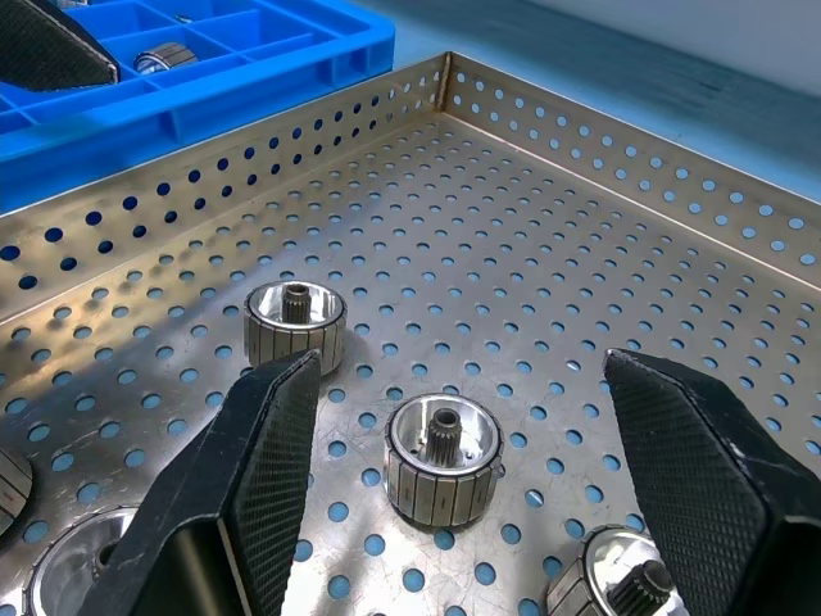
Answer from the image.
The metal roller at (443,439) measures 3.3 centimeters across.
